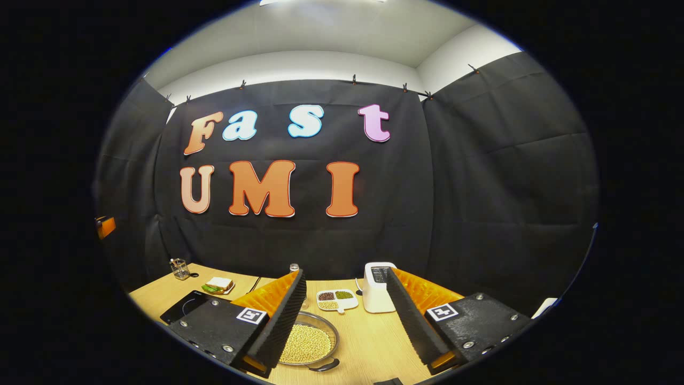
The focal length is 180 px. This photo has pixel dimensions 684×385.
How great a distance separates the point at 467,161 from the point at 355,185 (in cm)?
61.2

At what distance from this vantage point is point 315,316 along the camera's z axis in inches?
15.04

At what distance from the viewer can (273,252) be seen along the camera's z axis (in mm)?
784

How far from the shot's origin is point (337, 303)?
51.1cm

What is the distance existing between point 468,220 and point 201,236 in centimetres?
143.9

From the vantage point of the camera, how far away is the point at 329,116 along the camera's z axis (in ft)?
2.833

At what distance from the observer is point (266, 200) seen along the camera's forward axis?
2.586 ft

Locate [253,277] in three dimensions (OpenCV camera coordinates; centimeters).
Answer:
(-44.4, 45.3, 68.2)

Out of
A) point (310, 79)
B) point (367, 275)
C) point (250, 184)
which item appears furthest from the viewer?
point (310, 79)

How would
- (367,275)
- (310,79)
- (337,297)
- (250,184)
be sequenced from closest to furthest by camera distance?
(367,275)
(337,297)
(250,184)
(310,79)

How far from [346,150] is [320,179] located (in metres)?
0.225

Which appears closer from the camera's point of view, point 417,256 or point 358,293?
point 358,293

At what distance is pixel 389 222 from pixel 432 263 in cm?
39.2

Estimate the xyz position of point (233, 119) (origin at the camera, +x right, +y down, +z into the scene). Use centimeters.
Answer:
(-66.0, -53.2, 77.5)

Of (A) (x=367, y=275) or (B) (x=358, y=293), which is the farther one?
(B) (x=358, y=293)

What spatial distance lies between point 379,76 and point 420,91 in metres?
0.348

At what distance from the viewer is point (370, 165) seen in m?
0.878

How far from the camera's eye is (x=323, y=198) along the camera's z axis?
842mm

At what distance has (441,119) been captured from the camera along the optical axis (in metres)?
0.826

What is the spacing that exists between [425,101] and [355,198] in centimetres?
95.4

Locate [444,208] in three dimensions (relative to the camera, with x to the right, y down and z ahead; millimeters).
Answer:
(556, 72, 808)

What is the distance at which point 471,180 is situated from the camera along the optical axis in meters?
0.656

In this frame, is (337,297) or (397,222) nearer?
(337,297)
